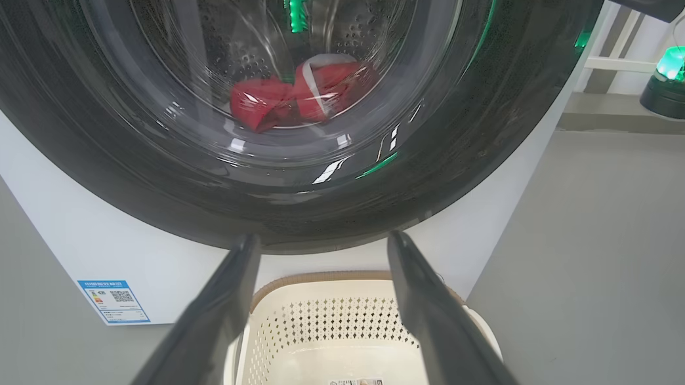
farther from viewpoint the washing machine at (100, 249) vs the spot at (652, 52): the spot at (652, 52)
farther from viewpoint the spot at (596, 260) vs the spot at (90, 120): the spot at (596, 260)
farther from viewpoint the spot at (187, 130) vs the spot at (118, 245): the spot at (118, 245)
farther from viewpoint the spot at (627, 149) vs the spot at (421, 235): the spot at (627, 149)
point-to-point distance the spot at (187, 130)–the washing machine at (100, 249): 211 millimetres
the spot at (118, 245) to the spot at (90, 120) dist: 187 millimetres
